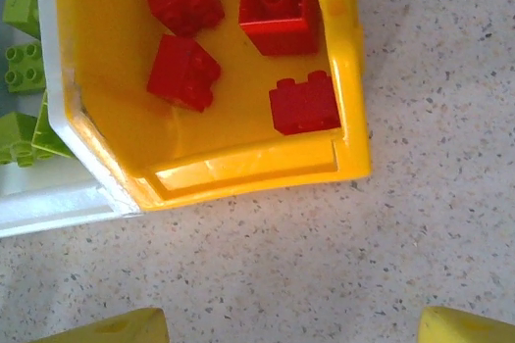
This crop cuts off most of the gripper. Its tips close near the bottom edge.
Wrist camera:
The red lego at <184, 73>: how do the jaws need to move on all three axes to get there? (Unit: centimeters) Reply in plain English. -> 5.4 centimetres to the left, 3.6 centimetres up and 13.6 centimetres forward to get there.
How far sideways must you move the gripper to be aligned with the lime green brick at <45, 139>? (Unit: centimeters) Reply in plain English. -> 13.1 centimetres to the left, roughly.
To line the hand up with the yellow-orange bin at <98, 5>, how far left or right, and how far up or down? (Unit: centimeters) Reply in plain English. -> 8.9 centimetres to the left and 6.9 centimetres up should do it.
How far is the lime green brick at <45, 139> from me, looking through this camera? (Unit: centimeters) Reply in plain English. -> Approximately 20.4 centimetres.
